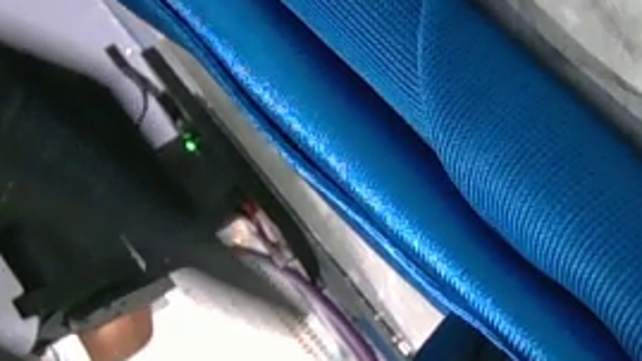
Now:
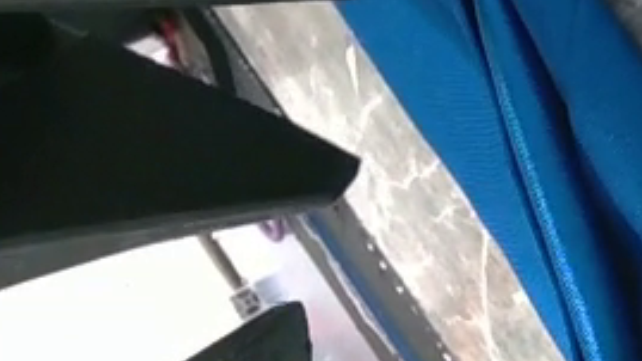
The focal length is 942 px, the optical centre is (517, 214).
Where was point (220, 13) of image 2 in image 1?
[282, 192]
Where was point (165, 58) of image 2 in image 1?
[257, 236]
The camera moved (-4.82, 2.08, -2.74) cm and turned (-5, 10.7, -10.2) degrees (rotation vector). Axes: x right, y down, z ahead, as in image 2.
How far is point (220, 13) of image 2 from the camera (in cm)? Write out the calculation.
Same point in image 1: (282, 192)
Lens distortion: small
Without the rotation = (282, 192) rotated by (5, -10.7, 10.2) degrees = (98, 44)
Shift in x = 98 - 220 = -122 px
Pixels from centre = 98 - 517 = -419 px
Depth = (focal length · move right - pixels from centre · move ahead) / shift = (942 · (-4.82) - (-419) · (-2.74)) / (-122) = (-4540.44 - 1148.06) / (-122) = -5688.5 / (-122) = 46.6 cm
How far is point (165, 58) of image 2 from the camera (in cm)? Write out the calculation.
Same point in image 1: (257, 236)
Lens distortion: small
Without the rotation = (257, 236) rotated by (5, -10.7, 10.2) degrees = (62, 86)
Shift in x = 62 - 165 = -103 px
Pixels from centre = 62 - 517 = -455 px
Depth = (focal length · move right - pixels from centre · move ahead) / shift = (942 · (-4.82) - (-455) · (-2.74)) / (-103) = (-4540.44 - 1246.7) / (-103) = -5787.14 / (-103) = 56.2 cm
